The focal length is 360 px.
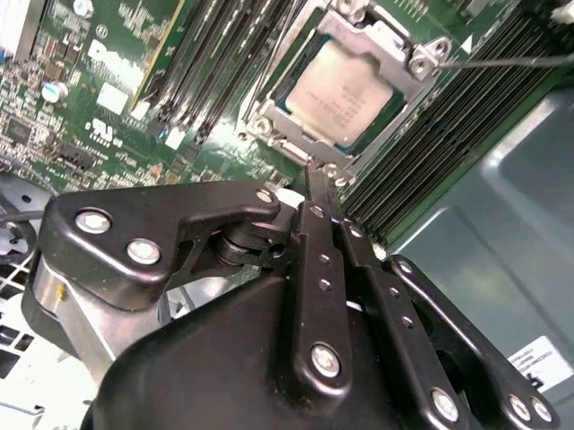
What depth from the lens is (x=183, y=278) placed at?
0.098 meters

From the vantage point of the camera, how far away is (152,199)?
3.35 inches

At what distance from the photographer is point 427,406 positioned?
0.206 ft

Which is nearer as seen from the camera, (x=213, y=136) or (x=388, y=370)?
(x=388, y=370)

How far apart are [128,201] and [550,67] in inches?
8.07

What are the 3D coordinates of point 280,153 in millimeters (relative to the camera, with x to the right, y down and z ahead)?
(-3, -33, 200)

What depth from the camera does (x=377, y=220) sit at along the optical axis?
0.220m

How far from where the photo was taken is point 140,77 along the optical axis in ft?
0.585

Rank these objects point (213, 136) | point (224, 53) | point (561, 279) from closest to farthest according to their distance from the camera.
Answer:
point (561, 279)
point (224, 53)
point (213, 136)

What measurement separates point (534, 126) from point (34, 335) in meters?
0.308

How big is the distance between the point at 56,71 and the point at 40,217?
0.278 feet

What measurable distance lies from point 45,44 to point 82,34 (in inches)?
0.76

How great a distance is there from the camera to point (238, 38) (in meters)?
0.167

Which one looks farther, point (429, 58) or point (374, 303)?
point (429, 58)

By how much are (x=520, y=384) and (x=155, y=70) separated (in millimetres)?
169

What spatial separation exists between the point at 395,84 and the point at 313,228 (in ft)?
0.349

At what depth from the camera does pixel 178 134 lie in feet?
0.581

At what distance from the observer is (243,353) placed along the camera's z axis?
0.064 m

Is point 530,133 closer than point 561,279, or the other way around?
point 561,279

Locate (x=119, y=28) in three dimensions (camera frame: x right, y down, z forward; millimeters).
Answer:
(-78, -88, 167)

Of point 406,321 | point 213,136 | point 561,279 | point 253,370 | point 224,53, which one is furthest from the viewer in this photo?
point 213,136

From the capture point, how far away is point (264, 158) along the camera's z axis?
0.202 metres

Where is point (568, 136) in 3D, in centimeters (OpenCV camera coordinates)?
(13.6, -3.7, 16.9)
